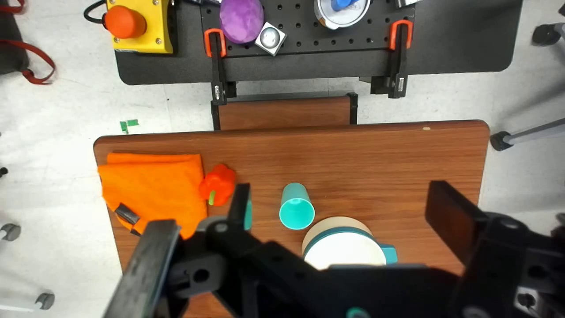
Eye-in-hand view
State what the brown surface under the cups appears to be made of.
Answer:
It appears to be made of wood or a wood-look laminate.
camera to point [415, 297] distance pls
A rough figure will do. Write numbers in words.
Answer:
Eighty-four millimetres
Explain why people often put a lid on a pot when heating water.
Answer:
A lid traps heat and steam, so the water boils sooner.
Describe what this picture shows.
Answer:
A robot gripper is seen from above a brown table holding an orange cloth, a red pepper-like object, a teal cup and a white-topped container, with a black workbench beyond it.
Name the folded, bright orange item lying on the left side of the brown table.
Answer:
It looks like a folded orange cloth.
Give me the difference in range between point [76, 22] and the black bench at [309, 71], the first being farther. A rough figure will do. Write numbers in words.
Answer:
Six hundred twenty-one millimetres
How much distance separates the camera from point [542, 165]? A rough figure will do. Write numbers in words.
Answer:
One thousand two hundred seventy-seven millimetres
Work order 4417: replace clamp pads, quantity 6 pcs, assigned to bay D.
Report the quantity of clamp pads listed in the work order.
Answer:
6 pcs
